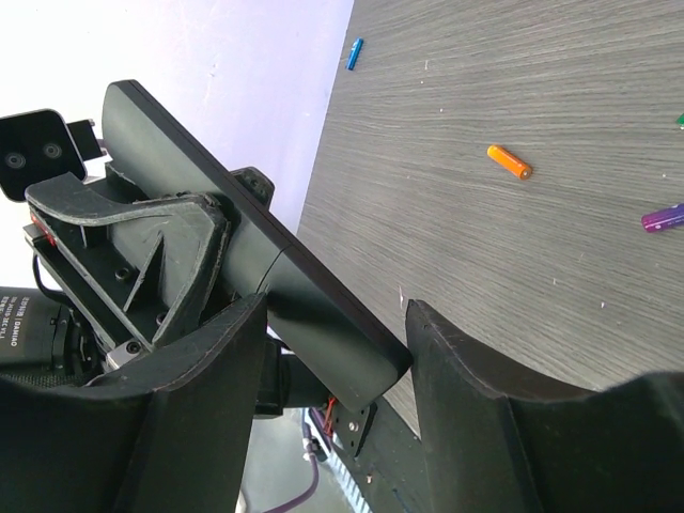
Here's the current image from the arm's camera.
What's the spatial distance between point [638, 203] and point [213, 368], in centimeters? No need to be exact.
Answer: approximately 25 centimeters
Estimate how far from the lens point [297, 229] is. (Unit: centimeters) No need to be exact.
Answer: approximately 76 centimeters
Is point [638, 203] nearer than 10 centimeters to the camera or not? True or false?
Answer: false
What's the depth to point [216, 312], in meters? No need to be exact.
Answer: approximately 0.19 meters
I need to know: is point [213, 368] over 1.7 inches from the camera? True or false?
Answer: true
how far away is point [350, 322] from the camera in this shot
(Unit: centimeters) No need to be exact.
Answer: approximately 13 centimeters
